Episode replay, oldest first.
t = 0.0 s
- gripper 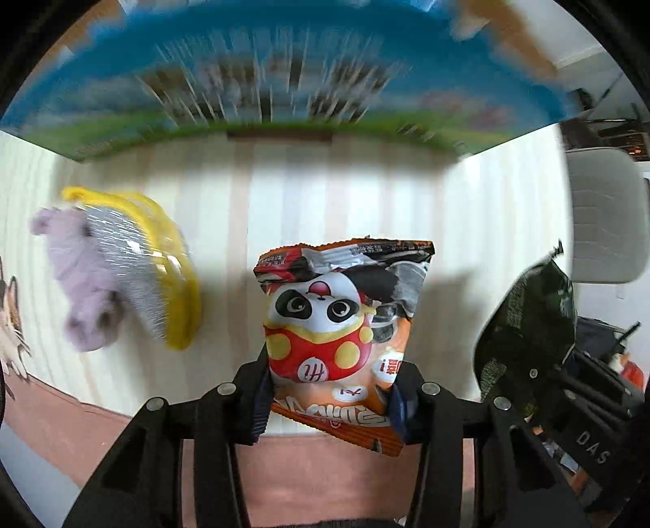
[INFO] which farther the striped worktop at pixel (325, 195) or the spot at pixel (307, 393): the striped worktop at pixel (325, 195)
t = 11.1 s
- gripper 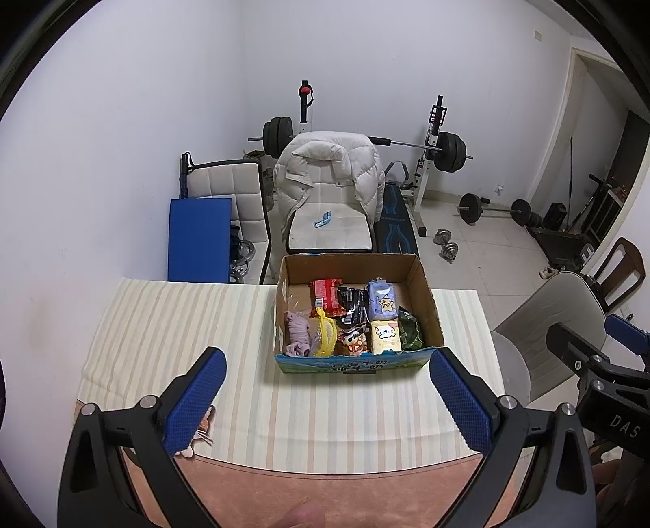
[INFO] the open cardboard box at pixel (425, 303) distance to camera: 528 mm
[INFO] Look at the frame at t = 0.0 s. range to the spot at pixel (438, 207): 148 mm
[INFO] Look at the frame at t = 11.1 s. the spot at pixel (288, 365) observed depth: 445 mm
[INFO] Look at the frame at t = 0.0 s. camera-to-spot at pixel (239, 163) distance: 124 mm
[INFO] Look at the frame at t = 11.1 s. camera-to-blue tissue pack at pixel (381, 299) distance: 574 mm
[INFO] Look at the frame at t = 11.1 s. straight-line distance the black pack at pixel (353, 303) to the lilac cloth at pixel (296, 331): 153 mm
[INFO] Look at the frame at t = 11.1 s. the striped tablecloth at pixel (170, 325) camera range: 545 mm
